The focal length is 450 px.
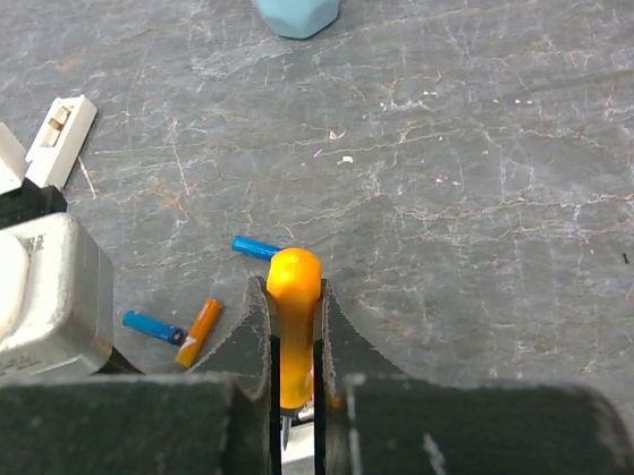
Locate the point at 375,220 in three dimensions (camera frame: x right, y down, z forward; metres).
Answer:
(0.037, -0.011, 0.281)

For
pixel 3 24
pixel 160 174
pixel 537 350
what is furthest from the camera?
pixel 3 24

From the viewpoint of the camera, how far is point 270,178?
318mm

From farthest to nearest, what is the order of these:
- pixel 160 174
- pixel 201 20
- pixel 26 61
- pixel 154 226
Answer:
pixel 26 61
pixel 201 20
pixel 160 174
pixel 154 226

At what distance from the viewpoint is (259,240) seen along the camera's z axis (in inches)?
11.70

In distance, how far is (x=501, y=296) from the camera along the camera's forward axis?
0.241 meters

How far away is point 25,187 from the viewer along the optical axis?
0.125m

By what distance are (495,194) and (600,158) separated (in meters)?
0.063

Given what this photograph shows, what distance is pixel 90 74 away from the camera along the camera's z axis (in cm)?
44.1

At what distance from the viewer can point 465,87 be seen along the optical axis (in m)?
0.309

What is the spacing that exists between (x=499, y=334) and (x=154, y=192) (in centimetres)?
26.2

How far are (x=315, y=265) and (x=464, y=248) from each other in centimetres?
15.7

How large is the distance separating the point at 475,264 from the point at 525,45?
17.1 centimetres

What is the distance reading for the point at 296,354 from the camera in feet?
0.454

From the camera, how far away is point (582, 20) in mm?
309

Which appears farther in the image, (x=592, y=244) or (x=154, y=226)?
(x=154, y=226)

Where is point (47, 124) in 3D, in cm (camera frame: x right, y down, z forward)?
(-24.2, -10.2, 38.8)

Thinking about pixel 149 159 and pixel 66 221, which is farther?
pixel 149 159

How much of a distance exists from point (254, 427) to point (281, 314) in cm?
6.9

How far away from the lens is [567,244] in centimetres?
24.4

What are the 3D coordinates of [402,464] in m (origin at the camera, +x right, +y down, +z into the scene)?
(0.007, 0.019, 0.038)

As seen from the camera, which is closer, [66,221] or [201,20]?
[66,221]

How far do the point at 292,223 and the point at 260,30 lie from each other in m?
0.209
